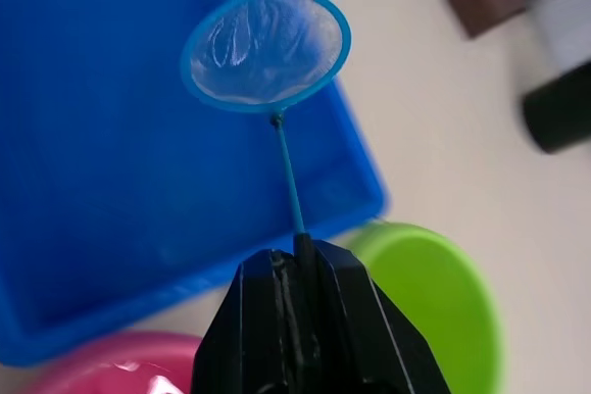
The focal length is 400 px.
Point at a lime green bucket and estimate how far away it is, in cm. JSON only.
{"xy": [442, 278], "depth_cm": 21.2}
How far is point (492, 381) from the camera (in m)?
0.19
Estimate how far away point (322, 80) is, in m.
0.17
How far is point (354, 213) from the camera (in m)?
0.22
